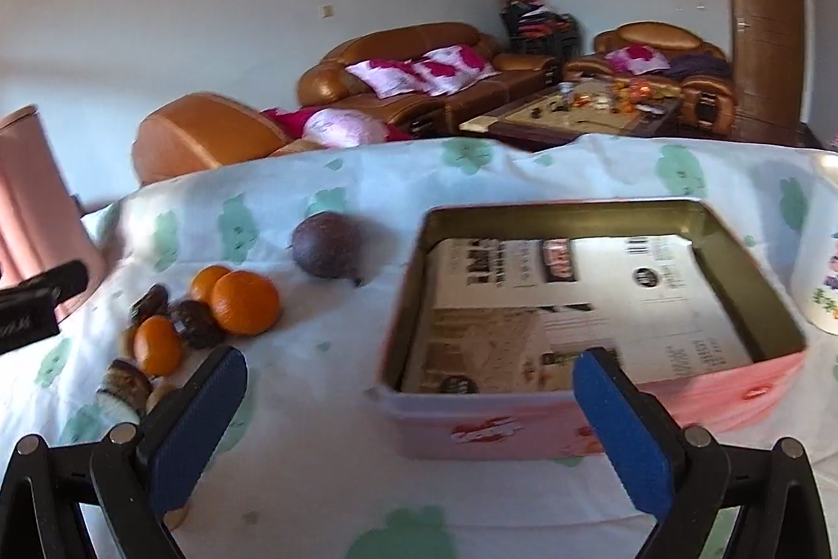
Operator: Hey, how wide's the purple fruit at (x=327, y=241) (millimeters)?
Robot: 50
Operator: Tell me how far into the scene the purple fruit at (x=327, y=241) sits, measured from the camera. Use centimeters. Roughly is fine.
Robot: 27
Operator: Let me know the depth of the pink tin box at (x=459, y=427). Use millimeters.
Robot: 139
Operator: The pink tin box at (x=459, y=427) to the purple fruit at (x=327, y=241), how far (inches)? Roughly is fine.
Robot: 6
